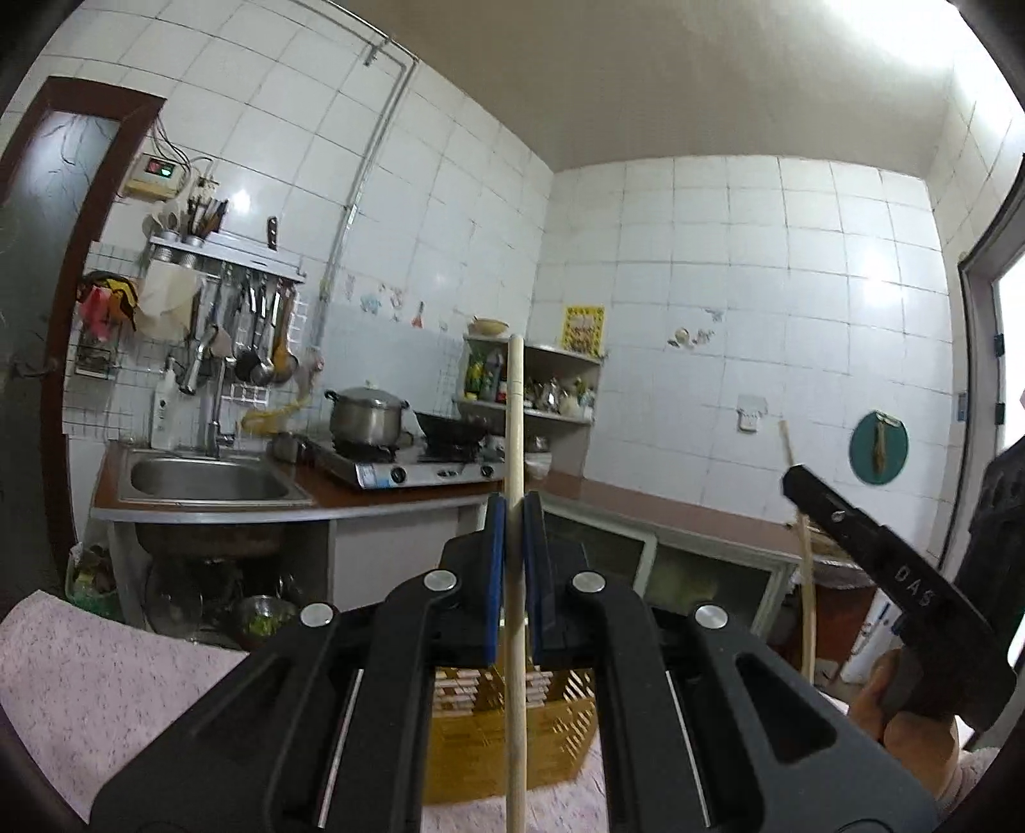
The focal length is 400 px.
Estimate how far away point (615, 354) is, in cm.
207.5
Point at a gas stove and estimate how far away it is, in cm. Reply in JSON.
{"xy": [364, 466], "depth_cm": 104.3}
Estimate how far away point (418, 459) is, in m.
1.32
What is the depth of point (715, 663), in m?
0.05
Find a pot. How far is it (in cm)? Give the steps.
Position in the image: (364, 414)
Edge pixels: (360, 443), (368, 387)
Size in the image = sqrt((368 - 360)**2 + (443 - 387)**2) = 57 px
True size ~ 17.7 cm
Distance = focal length * true size / size in the image = 400 * 17.7 / 57 = 124.2 cm
